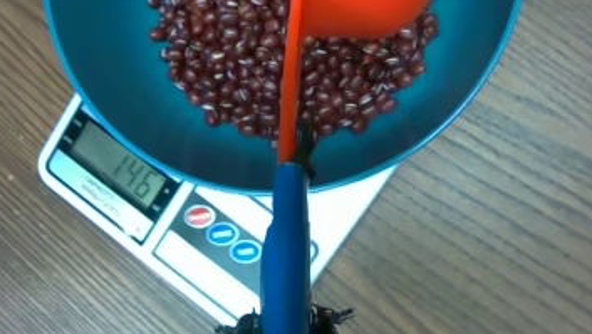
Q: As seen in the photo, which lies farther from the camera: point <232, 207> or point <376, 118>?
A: Point <232, 207>.
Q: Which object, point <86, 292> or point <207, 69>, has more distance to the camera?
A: Point <86, 292>.
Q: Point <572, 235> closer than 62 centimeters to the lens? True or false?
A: True.
